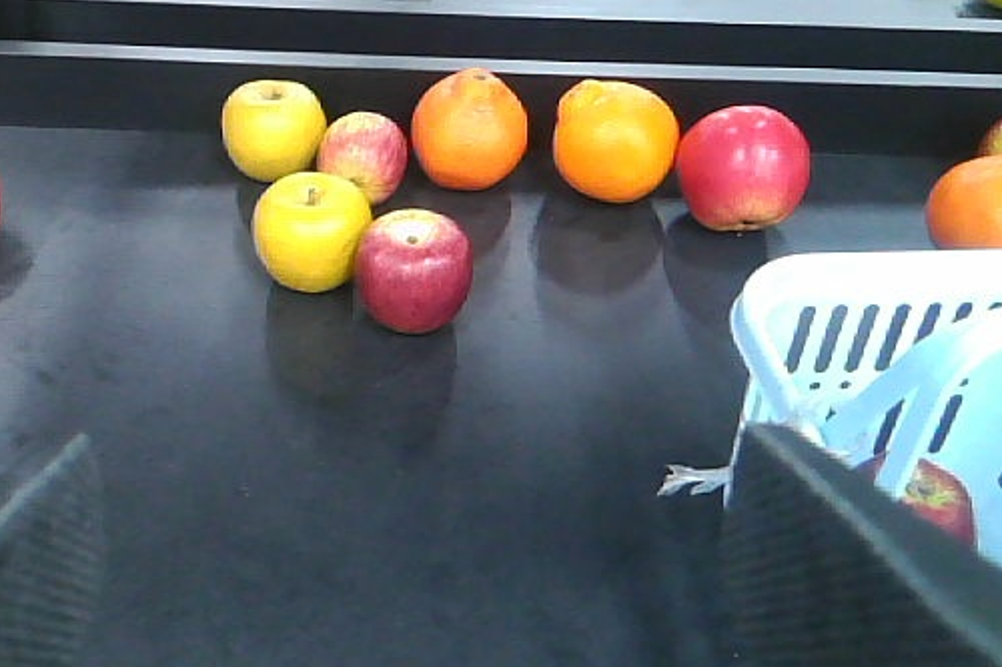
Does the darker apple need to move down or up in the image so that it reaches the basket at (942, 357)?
Down
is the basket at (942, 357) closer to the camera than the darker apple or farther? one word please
Closer
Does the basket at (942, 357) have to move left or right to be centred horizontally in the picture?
Left
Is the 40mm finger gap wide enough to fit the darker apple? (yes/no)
No
